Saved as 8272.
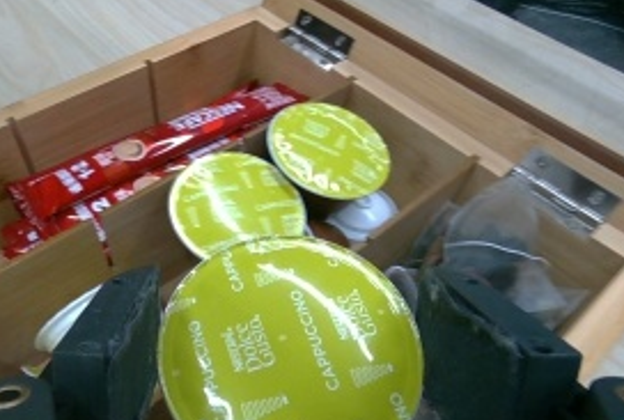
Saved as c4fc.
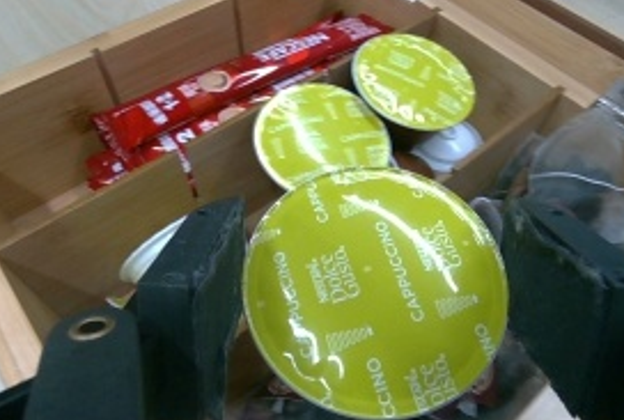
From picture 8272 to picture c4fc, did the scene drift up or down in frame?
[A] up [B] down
[A] up

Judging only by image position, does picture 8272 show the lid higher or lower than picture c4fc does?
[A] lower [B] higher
[A] lower

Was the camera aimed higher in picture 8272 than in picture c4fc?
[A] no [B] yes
[B] yes

